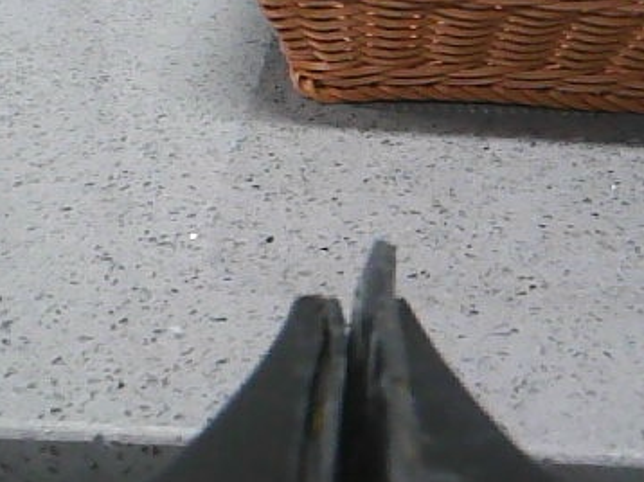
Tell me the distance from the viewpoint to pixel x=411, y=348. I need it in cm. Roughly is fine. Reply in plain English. About 10 cm from the camera.
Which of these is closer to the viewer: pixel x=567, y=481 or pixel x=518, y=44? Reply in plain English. Pretty sure it's pixel x=567, y=481.
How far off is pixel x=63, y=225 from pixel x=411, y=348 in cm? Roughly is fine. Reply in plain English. It comes to 17 cm.
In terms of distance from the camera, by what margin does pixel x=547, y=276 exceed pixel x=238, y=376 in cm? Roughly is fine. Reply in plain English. Depth difference is 3 cm.
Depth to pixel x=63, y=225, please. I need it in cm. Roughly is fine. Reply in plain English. Looks like 25 cm.
